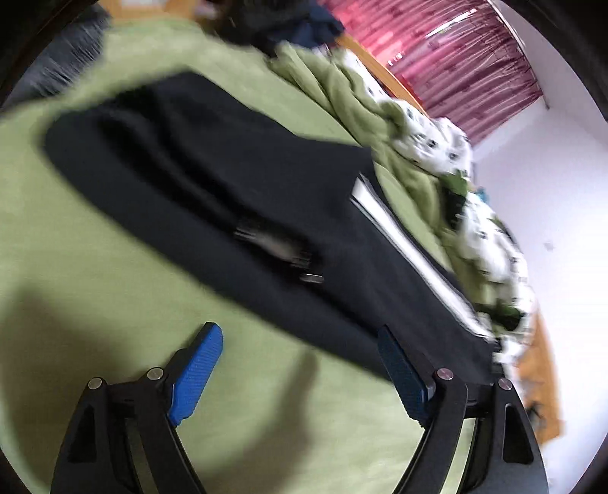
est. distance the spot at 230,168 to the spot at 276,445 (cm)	16.2
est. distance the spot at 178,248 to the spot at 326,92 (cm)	61.4
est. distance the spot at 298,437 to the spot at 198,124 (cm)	21.1
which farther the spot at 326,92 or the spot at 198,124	spot at 326,92
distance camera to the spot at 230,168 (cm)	13.8
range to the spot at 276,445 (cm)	8.9
